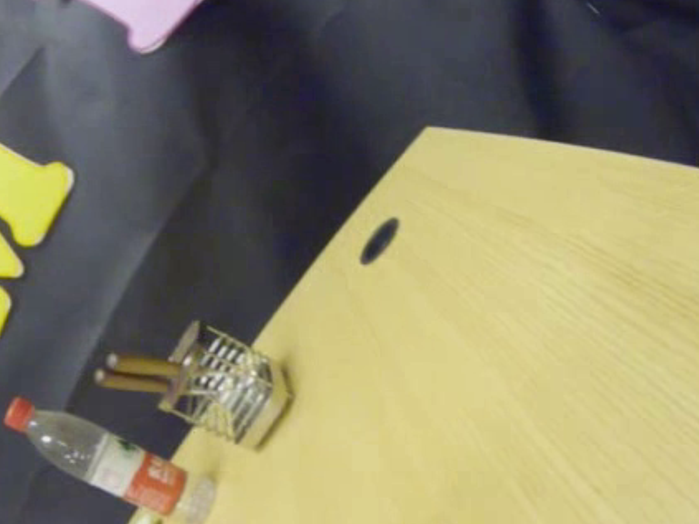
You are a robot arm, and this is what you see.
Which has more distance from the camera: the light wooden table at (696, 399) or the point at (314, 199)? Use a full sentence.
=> Of the point at (314, 199) and the light wooden table at (696, 399), the more distant from the viewpoint is the point at (314, 199).
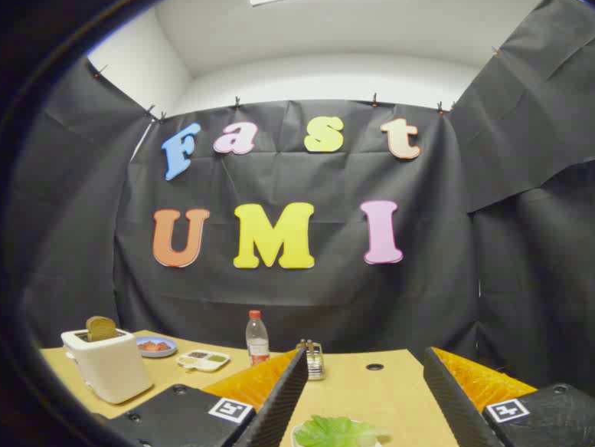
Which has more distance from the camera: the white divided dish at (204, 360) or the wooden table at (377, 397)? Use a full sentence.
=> Of the wooden table at (377, 397) and the white divided dish at (204, 360), the more distant from the viewpoint is the white divided dish.
